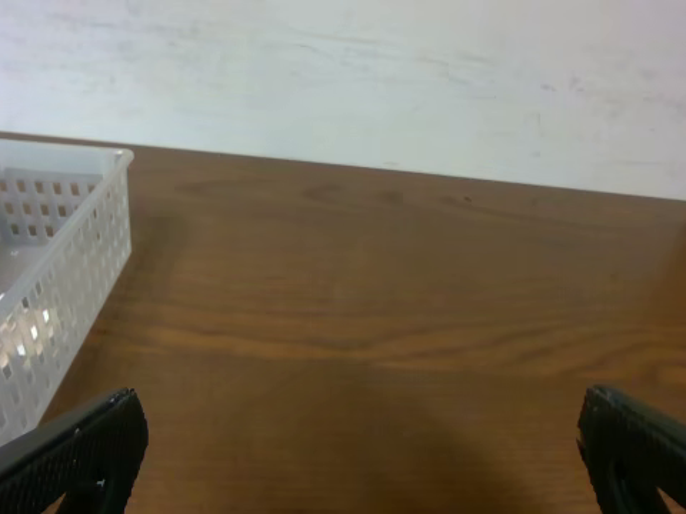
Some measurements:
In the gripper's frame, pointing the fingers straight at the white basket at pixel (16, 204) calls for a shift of 273 mm to the left and 46 mm down.
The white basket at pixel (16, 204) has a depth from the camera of 371 mm.
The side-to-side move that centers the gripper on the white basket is 273 mm to the left.
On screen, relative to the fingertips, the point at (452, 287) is higher.
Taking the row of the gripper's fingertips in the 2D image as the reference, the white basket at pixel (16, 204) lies above it.
